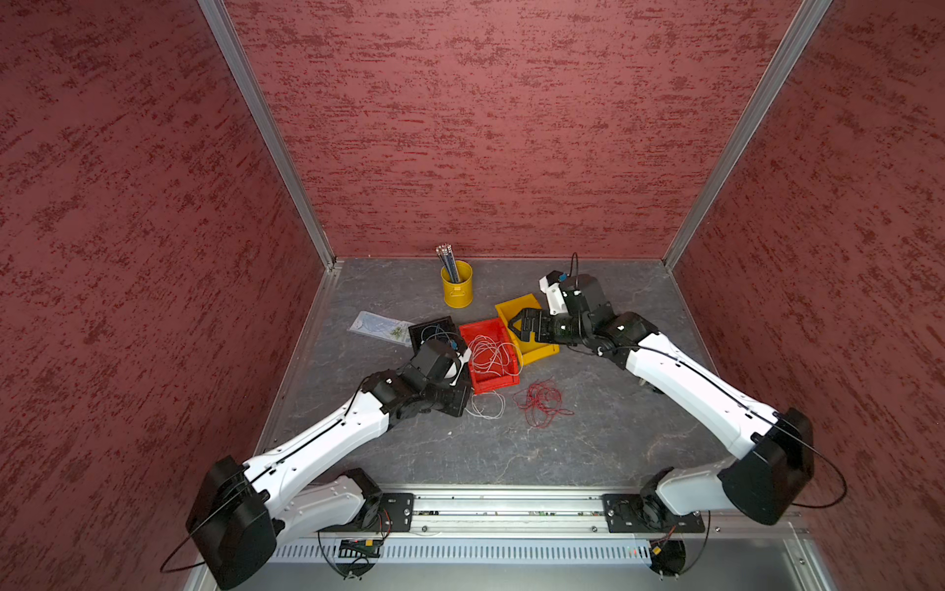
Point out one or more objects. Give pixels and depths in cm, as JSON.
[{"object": "bundle of metal rods", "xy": [445, 251], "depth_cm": 100.8}, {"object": "red cable tangle", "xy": [539, 402], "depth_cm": 92.0}, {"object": "yellow metal cup", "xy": [456, 296], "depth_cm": 106.1}]
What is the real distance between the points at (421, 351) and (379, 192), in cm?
63.0
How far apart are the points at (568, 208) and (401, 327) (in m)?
0.620
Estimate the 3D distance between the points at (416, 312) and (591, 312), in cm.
63.7
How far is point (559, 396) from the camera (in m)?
0.904
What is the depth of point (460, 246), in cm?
124.5
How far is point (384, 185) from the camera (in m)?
1.040
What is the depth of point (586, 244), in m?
1.221
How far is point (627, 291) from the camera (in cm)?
116.0
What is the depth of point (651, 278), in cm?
119.0
